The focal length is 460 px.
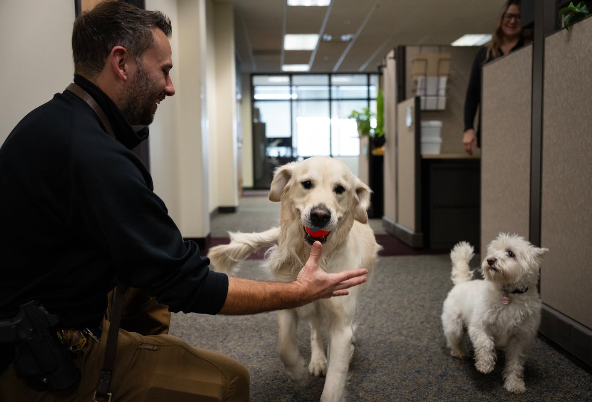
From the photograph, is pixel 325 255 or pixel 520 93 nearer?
pixel 325 255

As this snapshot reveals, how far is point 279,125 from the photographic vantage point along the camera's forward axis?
13945 mm

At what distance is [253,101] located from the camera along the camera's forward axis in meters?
13.8

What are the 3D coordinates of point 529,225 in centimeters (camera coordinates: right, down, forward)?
(120, 13, 236)

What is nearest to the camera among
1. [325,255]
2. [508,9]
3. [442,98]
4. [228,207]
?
[325,255]

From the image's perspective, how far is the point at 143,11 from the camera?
1192 millimetres

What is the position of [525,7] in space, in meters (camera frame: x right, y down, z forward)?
(1.35, -1.14, 2.71)

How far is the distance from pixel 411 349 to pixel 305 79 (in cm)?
1231

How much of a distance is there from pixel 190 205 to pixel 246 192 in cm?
872

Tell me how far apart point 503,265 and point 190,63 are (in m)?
3.46

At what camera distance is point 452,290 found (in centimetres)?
219

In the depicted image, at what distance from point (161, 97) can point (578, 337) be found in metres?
1.91

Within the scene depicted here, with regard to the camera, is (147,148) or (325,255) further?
(147,148)

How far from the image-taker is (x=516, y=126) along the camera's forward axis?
8.27 ft

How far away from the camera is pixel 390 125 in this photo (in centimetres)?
514

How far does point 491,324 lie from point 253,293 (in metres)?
1.17

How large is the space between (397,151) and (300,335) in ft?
10.0

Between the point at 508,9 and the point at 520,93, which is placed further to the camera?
the point at 508,9

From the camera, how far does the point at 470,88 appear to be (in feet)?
12.1

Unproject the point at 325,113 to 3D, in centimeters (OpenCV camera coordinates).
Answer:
(90, -265, 1393)

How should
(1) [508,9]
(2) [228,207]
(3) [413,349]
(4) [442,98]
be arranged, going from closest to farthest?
1. (3) [413,349]
2. (1) [508,9]
3. (4) [442,98]
4. (2) [228,207]

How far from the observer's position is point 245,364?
204 cm

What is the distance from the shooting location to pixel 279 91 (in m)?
13.8
